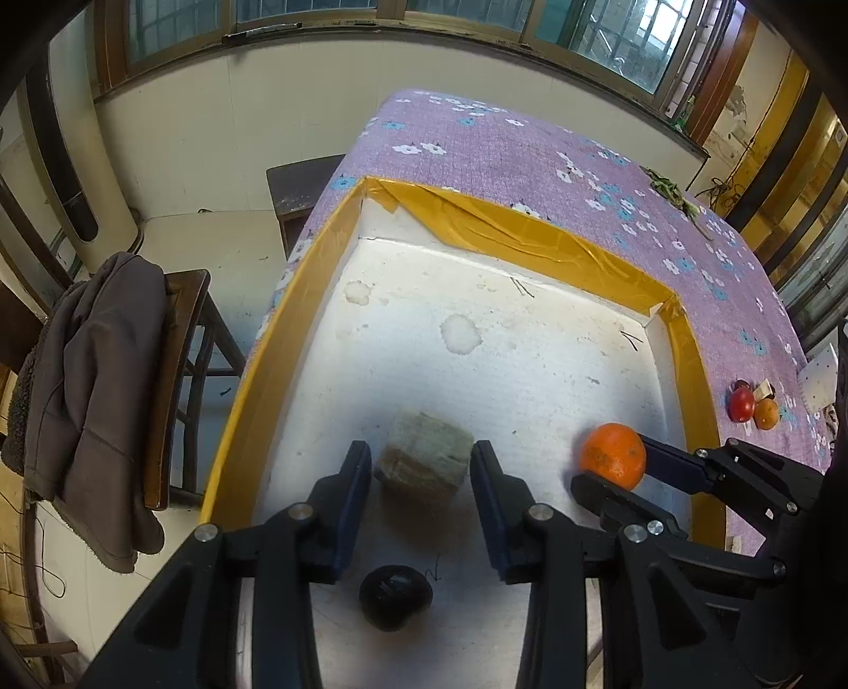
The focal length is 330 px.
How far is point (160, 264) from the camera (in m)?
1.09
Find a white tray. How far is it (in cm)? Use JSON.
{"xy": [530, 328], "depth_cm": 17.8}
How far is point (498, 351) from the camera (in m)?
0.17
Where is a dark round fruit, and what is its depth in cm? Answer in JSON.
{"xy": [395, 596], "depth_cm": 8.8}
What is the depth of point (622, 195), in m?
0.34
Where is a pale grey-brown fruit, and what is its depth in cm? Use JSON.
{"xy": [424, 458], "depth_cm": 10.2}
